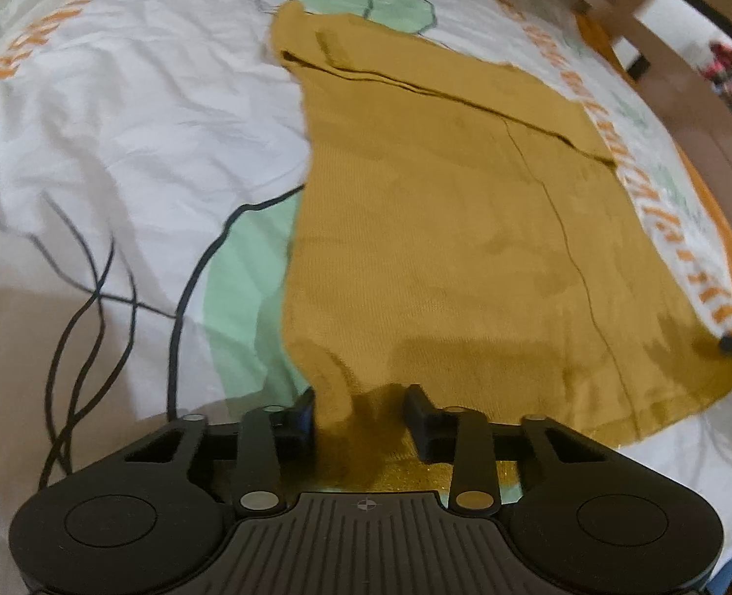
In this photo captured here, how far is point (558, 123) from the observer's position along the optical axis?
1.252 ft

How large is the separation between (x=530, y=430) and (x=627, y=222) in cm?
37.5

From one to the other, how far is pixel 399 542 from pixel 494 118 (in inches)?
15.01

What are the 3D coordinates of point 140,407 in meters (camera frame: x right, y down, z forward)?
(-0.091, 0.043, 0.123)

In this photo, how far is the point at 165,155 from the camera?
0.182m

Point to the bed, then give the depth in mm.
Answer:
[125,145], 176 mm

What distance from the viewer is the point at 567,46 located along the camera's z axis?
68.0 cm

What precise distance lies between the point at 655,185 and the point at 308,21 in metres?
0.596

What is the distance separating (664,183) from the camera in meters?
0.499

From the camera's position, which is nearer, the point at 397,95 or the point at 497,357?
the point at 497,357

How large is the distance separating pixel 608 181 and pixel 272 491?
0.483 meters

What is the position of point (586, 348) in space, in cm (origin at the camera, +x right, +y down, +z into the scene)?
(15.0, 3.3, 21.4)

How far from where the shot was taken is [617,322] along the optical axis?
24.0 cm

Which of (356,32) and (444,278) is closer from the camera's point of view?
(444,278)

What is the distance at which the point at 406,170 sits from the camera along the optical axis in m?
0.240

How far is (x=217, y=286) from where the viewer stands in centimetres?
15.8

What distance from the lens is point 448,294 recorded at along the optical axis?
20.1cm

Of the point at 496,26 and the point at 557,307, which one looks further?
the point at 496,26
